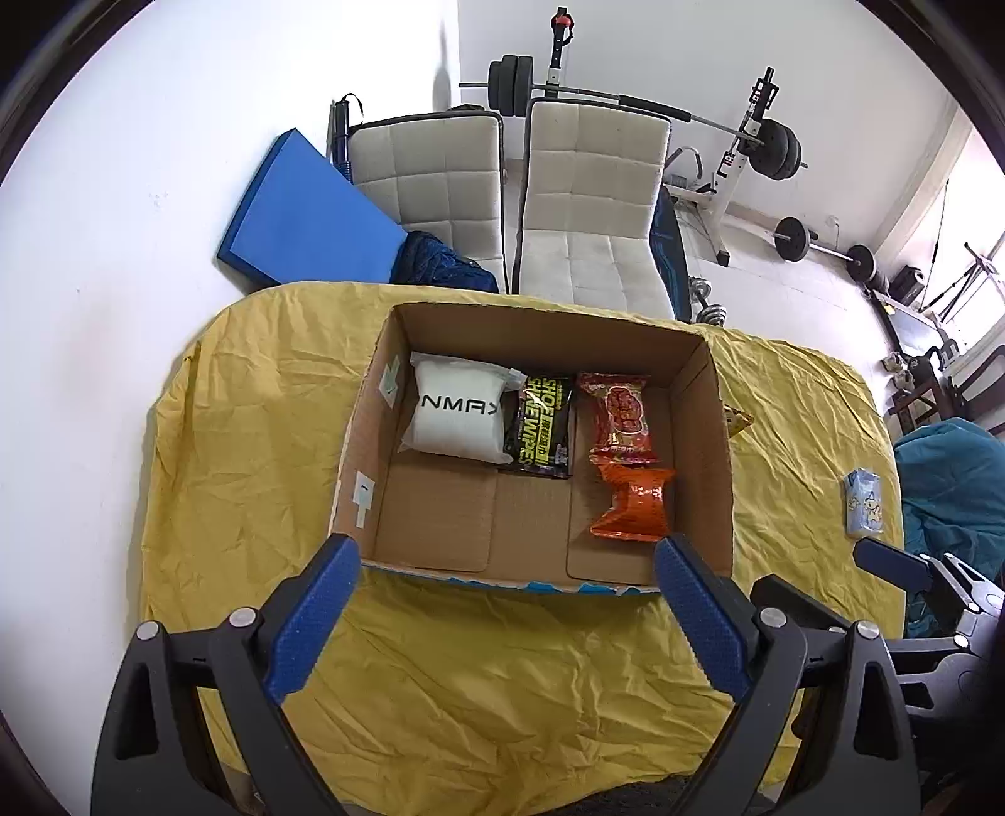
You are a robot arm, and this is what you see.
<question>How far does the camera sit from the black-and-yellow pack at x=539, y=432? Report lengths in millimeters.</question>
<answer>409mm</answer>
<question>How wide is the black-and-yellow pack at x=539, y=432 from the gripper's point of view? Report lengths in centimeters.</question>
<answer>6.3cm</answer>
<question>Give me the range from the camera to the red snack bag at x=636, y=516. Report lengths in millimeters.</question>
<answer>336mm</answer>
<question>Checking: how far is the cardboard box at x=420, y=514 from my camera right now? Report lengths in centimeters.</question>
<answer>38.6cm</answer>
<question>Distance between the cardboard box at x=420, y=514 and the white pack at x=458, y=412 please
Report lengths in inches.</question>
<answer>4.5in</answer>
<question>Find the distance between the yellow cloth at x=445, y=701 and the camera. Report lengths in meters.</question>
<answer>0.307m</answer>
